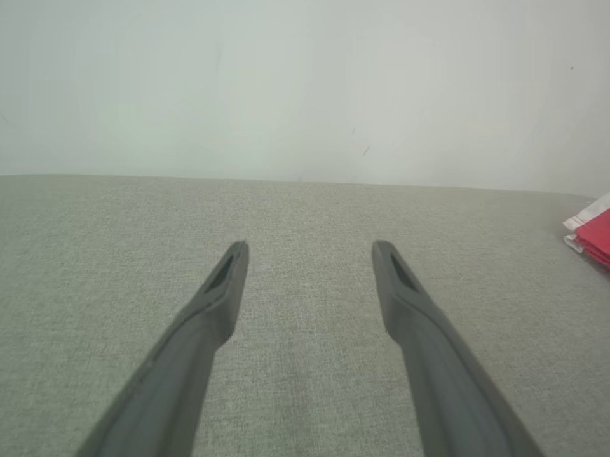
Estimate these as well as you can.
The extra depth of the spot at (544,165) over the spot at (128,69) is 9.2 inches.
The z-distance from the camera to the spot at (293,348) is 7.7 inches.
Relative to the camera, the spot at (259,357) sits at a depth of 7.3 inches.
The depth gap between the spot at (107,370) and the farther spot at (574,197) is 13.8 inches.
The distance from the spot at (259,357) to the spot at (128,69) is 19.0 inches.
